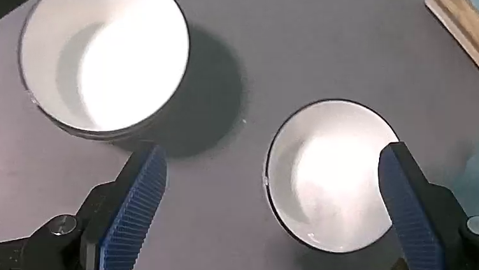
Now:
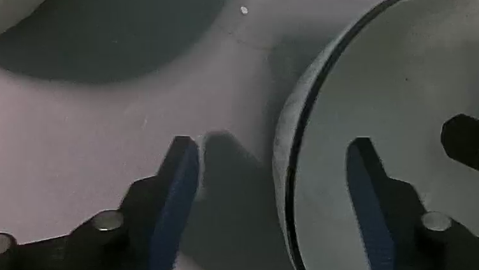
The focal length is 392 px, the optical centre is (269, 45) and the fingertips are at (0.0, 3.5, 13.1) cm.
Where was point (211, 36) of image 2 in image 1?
[229, 136]
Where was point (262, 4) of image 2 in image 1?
[254, 117]
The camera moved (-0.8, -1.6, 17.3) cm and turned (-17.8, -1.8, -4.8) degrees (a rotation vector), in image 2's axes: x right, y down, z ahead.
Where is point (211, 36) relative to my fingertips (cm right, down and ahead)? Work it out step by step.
In image 1: (229, 136)
Lens distortion: too large to triangulate
Estimated depth ≈ 11.9 cm
Right of the camera = (x - centre x) * depth / focal length = (211 - 269) * 11.9 / 392 = -1.8 cm
Down from the camera = (y - centre y) * depth / focal length = (36 - 45) * 11.9 / 392 = -0.3 cm
From the fingertips = (right, down, depth) - fingertips = (-1.8, -0.3, 11.9) - (0.0, 3.5, 13.1) = (-1.8, -3.8, -1.2) cm
Would the fingertips close on that exact spot? no
